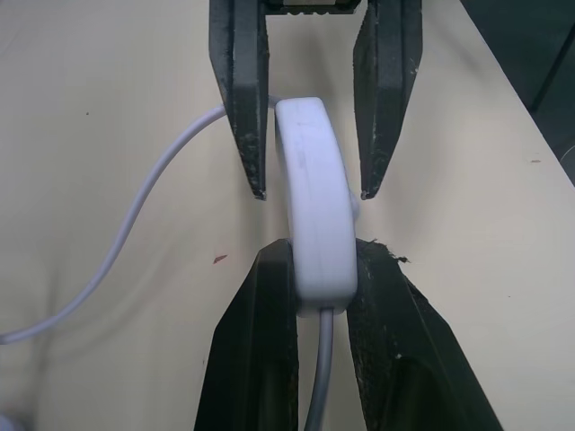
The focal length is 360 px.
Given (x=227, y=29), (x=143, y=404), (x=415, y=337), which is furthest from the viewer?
(x=143, y=404)

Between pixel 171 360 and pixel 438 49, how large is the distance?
22.9 cm

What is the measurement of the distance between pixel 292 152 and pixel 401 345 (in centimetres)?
4.8

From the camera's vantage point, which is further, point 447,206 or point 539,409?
point 447,206

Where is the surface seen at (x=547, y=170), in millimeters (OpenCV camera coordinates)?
(123, -22, 165)

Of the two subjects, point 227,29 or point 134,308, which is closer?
point 227,29

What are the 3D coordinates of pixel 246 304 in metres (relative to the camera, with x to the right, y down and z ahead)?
(-0.008, 0.017, 0.070)

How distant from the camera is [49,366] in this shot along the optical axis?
0.505 ft

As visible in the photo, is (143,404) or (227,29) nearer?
(227,29)

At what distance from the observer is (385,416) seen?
2.56 inches

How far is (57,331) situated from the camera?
6.38 inches

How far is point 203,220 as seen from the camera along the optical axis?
0.180 m

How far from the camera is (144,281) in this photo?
0.168 metres

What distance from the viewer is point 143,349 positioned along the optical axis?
0.494ft

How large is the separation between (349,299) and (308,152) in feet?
0.115

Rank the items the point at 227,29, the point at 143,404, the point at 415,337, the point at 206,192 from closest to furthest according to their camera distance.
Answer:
the point at 415,337
the point at 227,29
the point at 143,404
the point at 206,192

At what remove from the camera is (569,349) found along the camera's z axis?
126 millimetres

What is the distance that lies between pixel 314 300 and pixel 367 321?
0.037 feet

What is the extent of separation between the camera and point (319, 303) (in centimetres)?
7.4

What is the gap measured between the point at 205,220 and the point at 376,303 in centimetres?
12.8

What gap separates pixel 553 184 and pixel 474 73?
8.2 centimetres

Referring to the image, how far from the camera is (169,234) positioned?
0.179 m

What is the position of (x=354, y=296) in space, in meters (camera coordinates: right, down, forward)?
(0.014, 0.017, 0.076)
